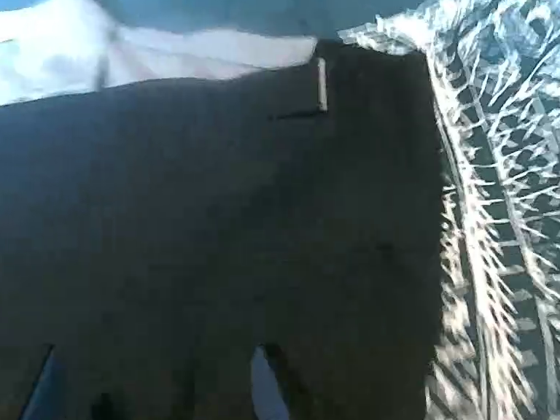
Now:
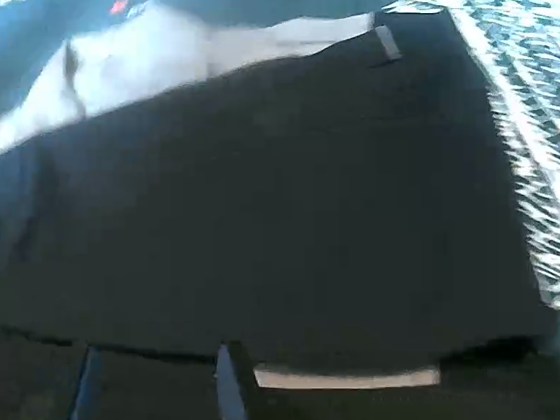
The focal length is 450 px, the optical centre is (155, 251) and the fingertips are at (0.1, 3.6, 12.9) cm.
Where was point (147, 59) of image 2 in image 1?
[44, 53]
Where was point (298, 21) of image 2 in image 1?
[226, 33]
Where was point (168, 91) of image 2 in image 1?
[51, 97]
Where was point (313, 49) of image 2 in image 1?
[227, 74]
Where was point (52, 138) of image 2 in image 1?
out of view
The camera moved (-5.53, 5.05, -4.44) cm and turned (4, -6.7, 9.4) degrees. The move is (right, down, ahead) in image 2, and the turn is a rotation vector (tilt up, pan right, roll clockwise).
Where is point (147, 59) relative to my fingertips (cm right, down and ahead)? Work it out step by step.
Match in image 1: (44, 53)
Lens distortion: too large to triangulate
Depth by eye ≈ 32.5 cm
Right of the camera ≈ -0.6 cm
Down from the camera ≈ -14.8 cm
From the fingertips = (right, down, depth) − fingertips = (-0.6, -14.8, 32.5) − (0.1, 3.6, 12.9) = (-0.7, -18.4, 19.6) cm
If I closed now, would that point be between the fingertips? no
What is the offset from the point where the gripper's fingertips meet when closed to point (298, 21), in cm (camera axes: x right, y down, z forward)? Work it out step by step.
Match in image 1: (226, 33)
Lens distortion: too large to triangulate
Depth by eye ≈ 27.5 cm
Right of the camera ≈ 10.0 cm
Down from the camera ≈ -16.1 cm
From the fingertips = (right, down, depth) − fingertips = (10.0, -16.1, 27.5) − (0.1, 3.6, 12.9) = (9.9, -19.7, 14.6) cm
If I closed now, would that point be between the fingertips? no
